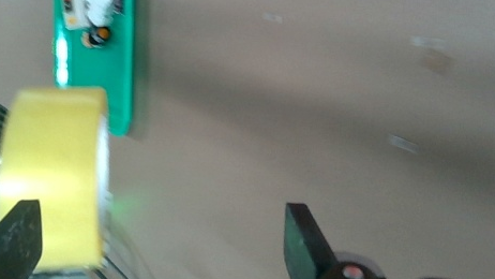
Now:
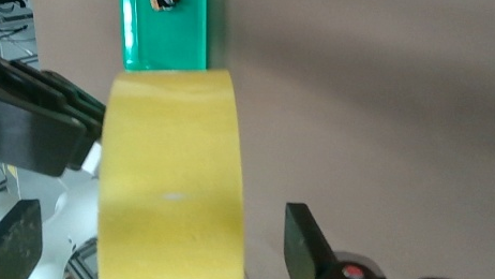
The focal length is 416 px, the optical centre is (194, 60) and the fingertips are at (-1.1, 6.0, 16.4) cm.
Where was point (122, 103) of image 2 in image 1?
[21, 108]
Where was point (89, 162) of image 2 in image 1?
out of view
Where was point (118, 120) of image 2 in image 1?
[17, 118]
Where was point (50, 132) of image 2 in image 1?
out of view
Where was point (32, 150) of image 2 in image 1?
out of view
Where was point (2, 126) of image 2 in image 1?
out of view
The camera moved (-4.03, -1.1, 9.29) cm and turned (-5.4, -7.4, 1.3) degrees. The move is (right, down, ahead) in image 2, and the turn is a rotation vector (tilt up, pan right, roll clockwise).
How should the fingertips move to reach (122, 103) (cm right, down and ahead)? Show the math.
Same point in image 1: (21, 108)
Lens distortion: small
Without the rotation = (21, 108) rotated by (5.4, 7.4, -1.3) degrees = (83, 70)
Shift in x = 83 - 122 = -39 px
Pixels from centre = 83 - 194 = -111 px
Depth = (focal length · move right - pixels from centre · move ahead) / shift = (416 · (-4.03) - (-111) · 9.29) / (-39) = (-1676.48 - (-1031.19)) / (-39) = -645.29 / (-39) = 16.5 cm
Right of the camera = (x - centre x) · depth / focal length = (122 - 194) · 16.5 / 416 = -2.9 cm
Down from the camera = (y - centre y) · depth / focal length = (103 - 60) · 16.5 / 416 = 1.7 cm
Offset = (right, down, depth) - fingertips = (-2.9, 1.7, 16.5) - (-1.1, 6.0, 16.4) = (-1.8, -4.3, 0.1) cm
Between the fingers? no
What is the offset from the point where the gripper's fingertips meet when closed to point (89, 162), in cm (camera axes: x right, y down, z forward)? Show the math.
Same point in image 1: out of view, so can't triangulate
Estimated depth ≈ 21.2 cm
Right of the camera = (x - centre x) · depth / focal length = (89 - 194) · 21.2 / 416 = -5.4 cm
Down from the camera = (y - centre y) · depth / focal length = (162 - 60) · 21.2 / 416 = 5.2 cm
Offset = (right, down, depth) - fingertips = (-5.4, 5.2, 21.2) - (-1.1, 6.0, 16.4) = (-4.3, -0.8, 4.8) cm
Between the fingers? no
